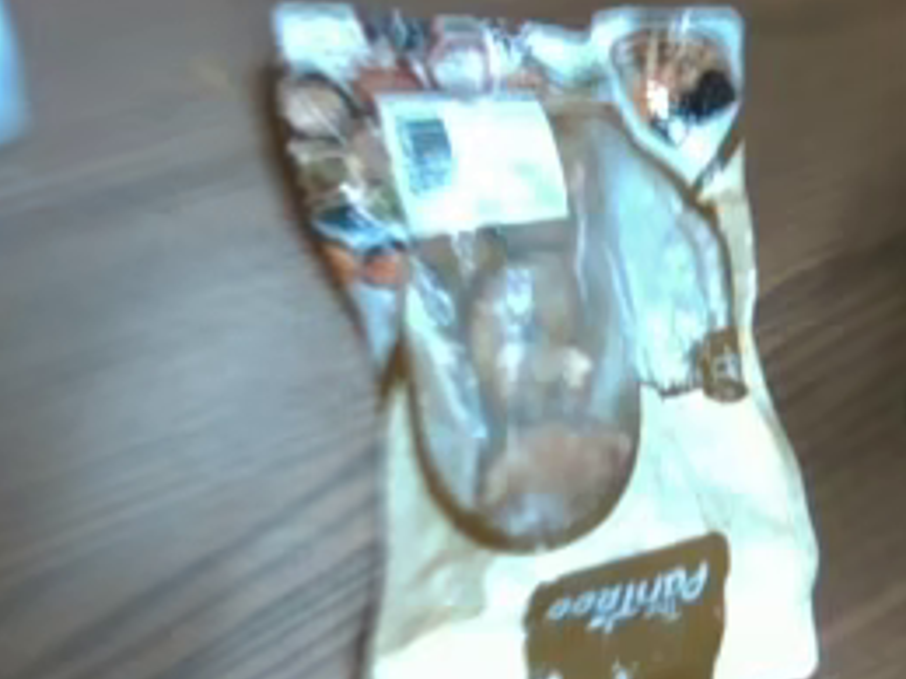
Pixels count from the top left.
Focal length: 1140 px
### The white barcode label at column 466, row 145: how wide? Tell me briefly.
About 4.8 cm, judging by the image.

